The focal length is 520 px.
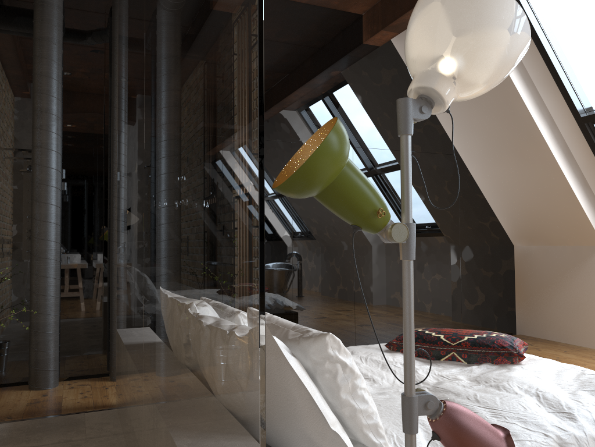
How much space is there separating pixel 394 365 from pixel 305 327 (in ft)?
3.62

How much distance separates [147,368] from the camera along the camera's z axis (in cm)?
193

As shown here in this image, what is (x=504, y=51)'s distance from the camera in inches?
40.6

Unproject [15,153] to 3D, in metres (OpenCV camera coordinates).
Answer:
(-2.16, -0.54, 3.95)

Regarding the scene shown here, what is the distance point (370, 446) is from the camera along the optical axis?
1.56 meters

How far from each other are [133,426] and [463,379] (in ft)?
5.15

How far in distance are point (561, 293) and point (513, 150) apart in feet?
5.26

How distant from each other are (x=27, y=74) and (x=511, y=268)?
5.20m

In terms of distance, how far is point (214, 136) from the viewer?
1040 mm

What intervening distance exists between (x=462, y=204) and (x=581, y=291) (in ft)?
4.77

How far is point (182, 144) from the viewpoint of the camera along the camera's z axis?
1.35 m

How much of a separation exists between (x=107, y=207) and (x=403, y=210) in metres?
3.61

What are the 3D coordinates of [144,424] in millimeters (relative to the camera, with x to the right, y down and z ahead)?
(-589, 772, 1989)

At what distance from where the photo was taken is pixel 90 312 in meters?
4.11

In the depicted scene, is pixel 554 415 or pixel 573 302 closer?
pixel 554 415

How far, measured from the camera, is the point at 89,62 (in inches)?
165

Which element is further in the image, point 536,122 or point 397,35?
point 397,35

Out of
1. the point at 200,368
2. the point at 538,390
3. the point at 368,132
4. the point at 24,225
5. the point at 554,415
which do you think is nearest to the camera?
the point at 200,368

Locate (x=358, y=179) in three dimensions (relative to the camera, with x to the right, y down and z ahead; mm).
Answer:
(115, -82, 969)

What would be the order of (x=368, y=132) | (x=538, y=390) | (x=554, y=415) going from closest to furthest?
(x=554, y=415) < (x=538, y=390) < (x=368, y=132)

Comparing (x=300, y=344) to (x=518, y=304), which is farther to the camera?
(x=518, y=304)

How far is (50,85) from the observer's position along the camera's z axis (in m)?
3.82

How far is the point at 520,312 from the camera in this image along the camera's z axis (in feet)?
19.1
